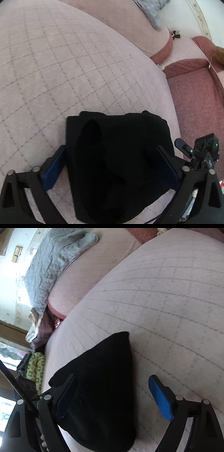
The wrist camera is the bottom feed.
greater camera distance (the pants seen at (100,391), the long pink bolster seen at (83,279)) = long pink bolster
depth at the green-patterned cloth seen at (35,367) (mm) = 651
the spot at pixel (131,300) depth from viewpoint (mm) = 194
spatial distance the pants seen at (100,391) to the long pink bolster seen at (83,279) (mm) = 511
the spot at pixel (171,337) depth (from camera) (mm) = 114
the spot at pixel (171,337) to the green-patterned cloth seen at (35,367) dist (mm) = 892
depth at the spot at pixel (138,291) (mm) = 189
